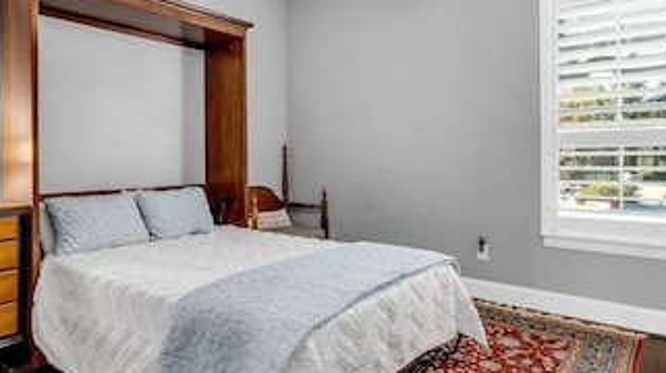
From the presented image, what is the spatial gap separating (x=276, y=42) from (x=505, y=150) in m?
2.44

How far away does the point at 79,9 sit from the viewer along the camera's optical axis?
3.20m

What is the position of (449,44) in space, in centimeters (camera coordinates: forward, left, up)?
(416, -91, 116)

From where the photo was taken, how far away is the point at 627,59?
349 centimetres

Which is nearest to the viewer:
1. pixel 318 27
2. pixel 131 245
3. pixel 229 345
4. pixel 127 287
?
pixel 229 345

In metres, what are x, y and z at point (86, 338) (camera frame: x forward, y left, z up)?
(2.36, 1.21, -0.73)

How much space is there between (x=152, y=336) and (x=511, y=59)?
3178 millimetres

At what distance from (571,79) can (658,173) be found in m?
0.81

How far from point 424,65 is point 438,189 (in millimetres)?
1047

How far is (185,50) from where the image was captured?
4174 mm

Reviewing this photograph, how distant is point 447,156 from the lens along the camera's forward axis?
4226mm

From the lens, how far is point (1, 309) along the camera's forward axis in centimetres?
256

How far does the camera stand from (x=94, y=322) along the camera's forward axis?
234 cm

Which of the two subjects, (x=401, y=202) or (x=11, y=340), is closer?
(x=11, y=340)

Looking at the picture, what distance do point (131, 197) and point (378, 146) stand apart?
2.21 metres

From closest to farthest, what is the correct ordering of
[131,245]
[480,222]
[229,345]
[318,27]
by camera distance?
1. [229,345]
2. [131,245]
3. [480,222]
4. [318,27]

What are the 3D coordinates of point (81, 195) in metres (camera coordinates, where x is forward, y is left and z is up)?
(3.32, 1.76, -0.06)

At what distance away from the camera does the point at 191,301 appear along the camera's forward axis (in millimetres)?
2020

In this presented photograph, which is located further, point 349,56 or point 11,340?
point 349,56

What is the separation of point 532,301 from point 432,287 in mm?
1550

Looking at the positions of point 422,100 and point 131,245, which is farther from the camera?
point 422,100

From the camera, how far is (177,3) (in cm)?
340

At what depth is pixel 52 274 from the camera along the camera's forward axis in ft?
8.63
